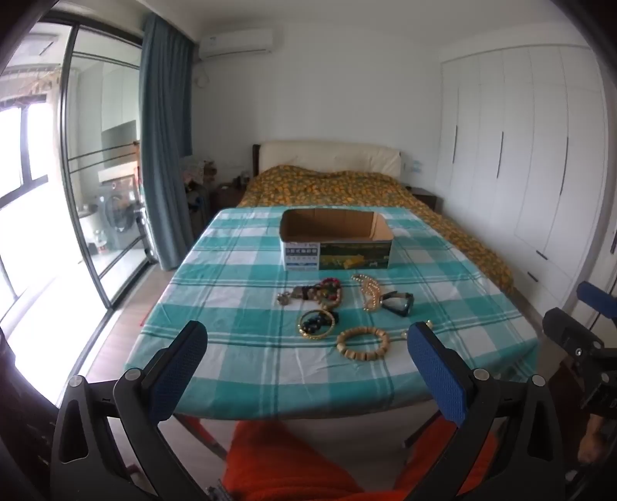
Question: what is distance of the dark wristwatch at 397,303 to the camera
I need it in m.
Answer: 0.448 m.

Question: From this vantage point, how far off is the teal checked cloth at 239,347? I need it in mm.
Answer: 347 mm.

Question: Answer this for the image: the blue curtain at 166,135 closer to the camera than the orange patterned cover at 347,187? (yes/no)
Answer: Yes.

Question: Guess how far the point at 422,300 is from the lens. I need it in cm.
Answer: 45.1 cm.

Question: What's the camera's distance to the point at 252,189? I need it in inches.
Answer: 83.0 in.

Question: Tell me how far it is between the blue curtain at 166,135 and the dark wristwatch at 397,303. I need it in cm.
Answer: 195.1 cm.

